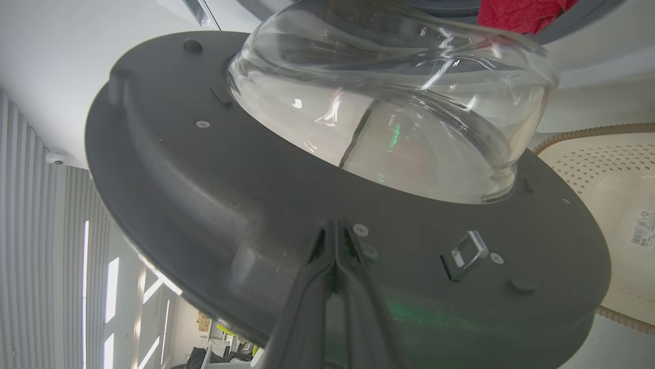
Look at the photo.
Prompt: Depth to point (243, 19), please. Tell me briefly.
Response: The camera sees point (243, 19) at a depth of 377 millimeters.

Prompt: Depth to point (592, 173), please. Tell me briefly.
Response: The camera sees point (592, 173) at a depth of 412 millimeters.

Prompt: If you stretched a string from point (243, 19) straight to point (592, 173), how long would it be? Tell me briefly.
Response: The straight-line distance between point (243, 19) and point (592, 173) is 637 millimeters.

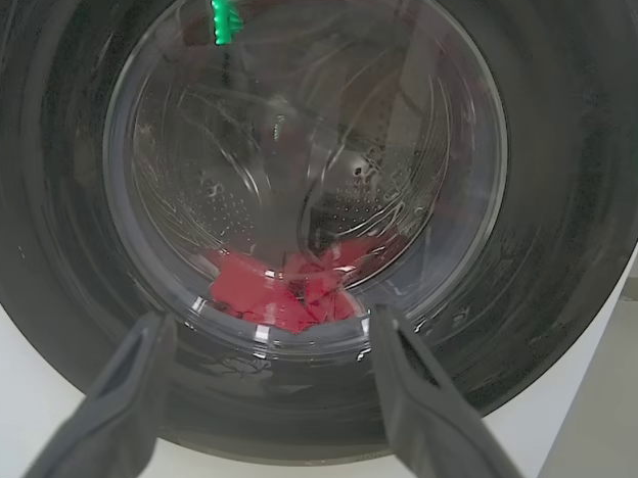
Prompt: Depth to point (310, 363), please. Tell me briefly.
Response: The camera sees point (310, 363) at a depth of 406 millimeters.

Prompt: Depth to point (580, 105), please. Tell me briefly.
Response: The camera sees point (580, 105) at a depth of 332 millimeters.

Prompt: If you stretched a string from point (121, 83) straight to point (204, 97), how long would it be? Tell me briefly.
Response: The straight-line distance between point (121, 83) and point (204, 97) is 62 millimeters.

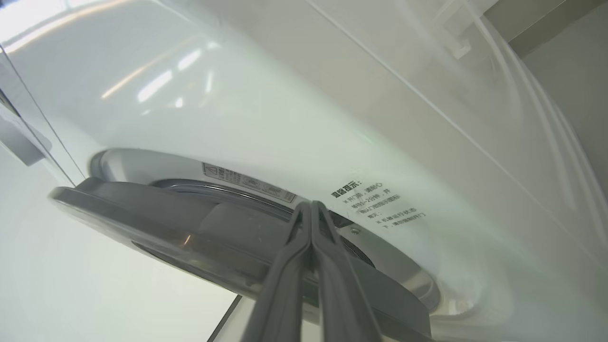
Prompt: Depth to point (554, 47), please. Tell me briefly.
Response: The camera sees point (554, 47) at a depth of 478 millimeters.

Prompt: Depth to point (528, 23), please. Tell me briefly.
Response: The camera sees point (528, 23) at a depth of 495 millimeters.

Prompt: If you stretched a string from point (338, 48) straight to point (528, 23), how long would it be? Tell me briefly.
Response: The straight-line distance between point (338, 48) and point (528, 23) is 685 millimeters.

